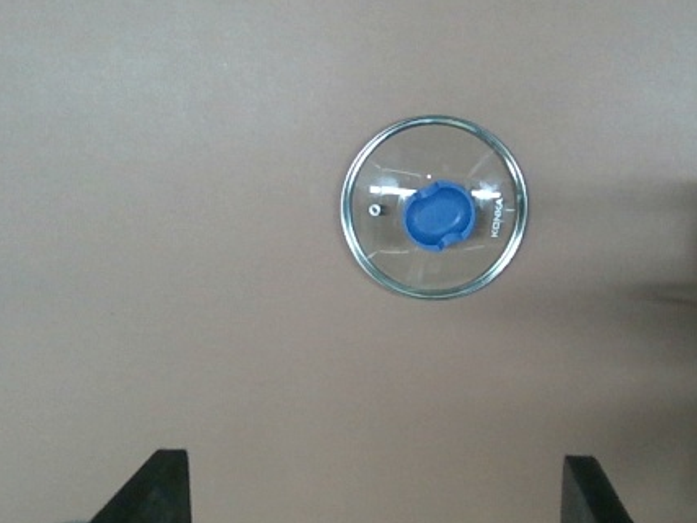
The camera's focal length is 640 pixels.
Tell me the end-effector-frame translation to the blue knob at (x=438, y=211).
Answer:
2.9 cm right, then 6.3 cm up, then 39.3 cm forward
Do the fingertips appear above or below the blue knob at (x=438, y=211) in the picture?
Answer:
below
